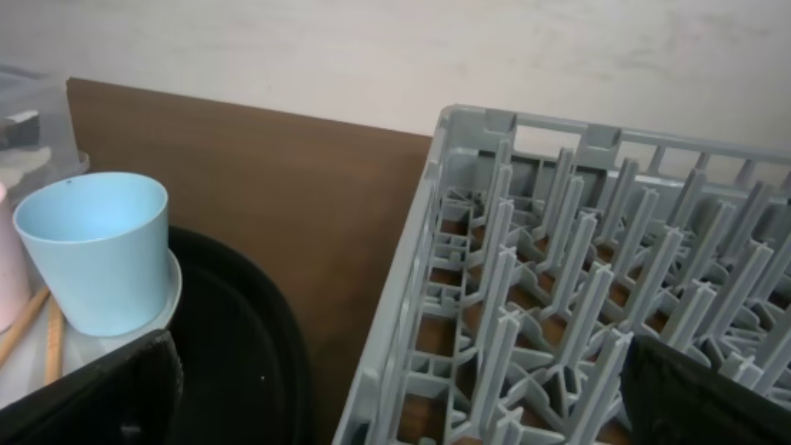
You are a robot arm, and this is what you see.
the blue cup range from camera:
29.5cm
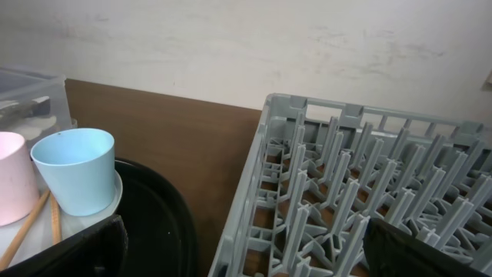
the blue cup range from camera:
28.9cm
